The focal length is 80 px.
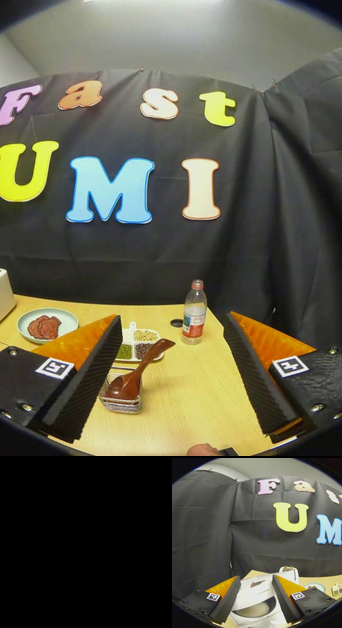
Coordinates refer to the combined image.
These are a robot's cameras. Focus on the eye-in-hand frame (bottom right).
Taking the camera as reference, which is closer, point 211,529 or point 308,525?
point 308,525

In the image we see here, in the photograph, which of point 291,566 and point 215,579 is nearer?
point 291,566

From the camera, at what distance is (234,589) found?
10.2 centimetres

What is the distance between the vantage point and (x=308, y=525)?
0.566 metres

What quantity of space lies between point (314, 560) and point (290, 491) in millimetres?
849

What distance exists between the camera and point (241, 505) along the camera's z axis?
2.814 feet

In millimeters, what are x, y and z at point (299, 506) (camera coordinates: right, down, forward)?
(425, -408, 568)

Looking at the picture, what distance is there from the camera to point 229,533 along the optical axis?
93.4cm

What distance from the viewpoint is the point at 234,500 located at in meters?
0.902

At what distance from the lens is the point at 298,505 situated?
57.3 centimetres

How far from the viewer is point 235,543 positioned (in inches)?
35.97

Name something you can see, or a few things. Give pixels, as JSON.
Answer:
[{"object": "toaster", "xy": [292, 571]}, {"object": "white rice cooker", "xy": [268, 620]}]

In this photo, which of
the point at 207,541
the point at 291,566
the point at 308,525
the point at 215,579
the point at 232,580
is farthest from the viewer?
the point at 215,579

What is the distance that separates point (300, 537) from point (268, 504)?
495 millimetres

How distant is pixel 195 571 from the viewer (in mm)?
526

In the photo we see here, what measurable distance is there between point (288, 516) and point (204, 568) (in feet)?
3.462

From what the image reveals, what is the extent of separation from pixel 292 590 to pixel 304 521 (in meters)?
0.695

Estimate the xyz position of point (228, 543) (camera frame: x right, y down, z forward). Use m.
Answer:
(-0.368, 0.012, 0.929)
